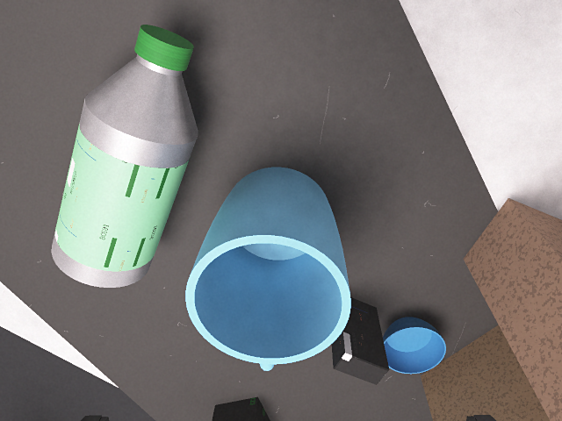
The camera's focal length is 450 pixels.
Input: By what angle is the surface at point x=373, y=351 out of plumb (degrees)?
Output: 0
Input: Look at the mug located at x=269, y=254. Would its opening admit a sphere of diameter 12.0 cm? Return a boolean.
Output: False
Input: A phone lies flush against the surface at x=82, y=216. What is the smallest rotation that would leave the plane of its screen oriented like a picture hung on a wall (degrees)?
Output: 70
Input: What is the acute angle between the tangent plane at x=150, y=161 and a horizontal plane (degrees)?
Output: 30
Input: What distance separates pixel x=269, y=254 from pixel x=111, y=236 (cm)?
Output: 12.1
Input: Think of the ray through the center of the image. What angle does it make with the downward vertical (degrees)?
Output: 29
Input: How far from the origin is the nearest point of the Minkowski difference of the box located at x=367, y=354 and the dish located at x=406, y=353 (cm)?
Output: 1.1
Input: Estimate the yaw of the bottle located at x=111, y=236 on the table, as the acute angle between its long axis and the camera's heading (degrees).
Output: 19
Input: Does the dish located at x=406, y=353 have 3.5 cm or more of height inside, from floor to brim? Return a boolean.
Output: False
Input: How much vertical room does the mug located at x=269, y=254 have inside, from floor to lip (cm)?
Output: 9.5
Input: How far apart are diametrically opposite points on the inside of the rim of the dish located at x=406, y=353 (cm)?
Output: 5.0
